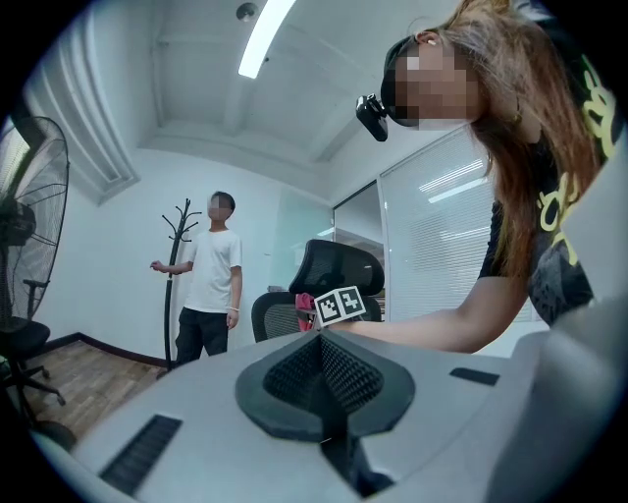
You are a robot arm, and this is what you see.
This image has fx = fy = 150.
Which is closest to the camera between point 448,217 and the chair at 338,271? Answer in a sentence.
In the depth comparison of point 448,217 and the chair at 338,271, the closer one is the chair at 338,271.
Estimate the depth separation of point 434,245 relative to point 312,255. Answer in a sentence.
Along the optical axis, point 434,245 lies beyond point 312,255 by 53.7 cm.
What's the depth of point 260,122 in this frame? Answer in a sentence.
Relative to the camera, point 260,122 sits at a depth of 185.5 cm.
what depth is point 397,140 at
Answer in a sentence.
In camera coordinates, point 397,140 has a depth of 132.6 cm.
